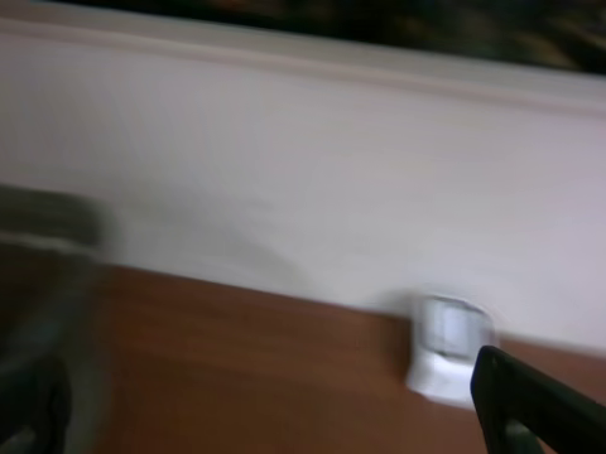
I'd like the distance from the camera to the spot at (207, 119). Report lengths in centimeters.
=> Close to 50.4 cm.
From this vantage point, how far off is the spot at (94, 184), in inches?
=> Somewhere near 22.7 in.
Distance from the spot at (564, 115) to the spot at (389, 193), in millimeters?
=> Approximately 209 mm.
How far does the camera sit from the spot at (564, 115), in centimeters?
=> Depth: 47.1 cm.
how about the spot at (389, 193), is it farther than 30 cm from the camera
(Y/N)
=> Y
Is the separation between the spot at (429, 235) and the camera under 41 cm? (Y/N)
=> N
